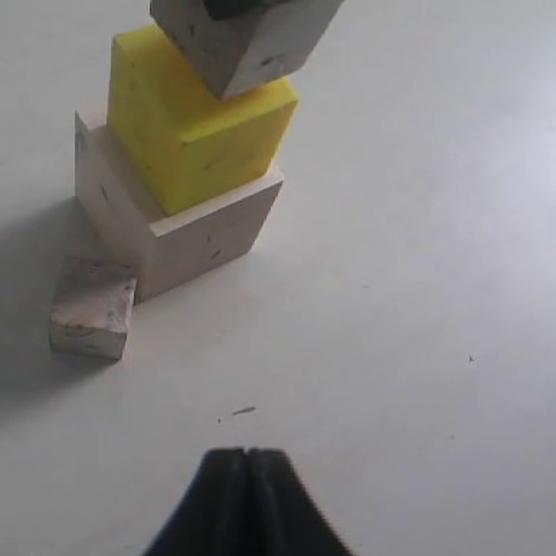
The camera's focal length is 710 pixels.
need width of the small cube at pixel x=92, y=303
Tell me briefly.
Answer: Probably around 0.038m.
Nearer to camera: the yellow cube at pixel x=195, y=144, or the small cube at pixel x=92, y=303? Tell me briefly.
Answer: the yellow cube
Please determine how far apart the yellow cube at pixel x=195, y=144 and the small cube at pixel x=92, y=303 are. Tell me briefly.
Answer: Looks like 0.106m.
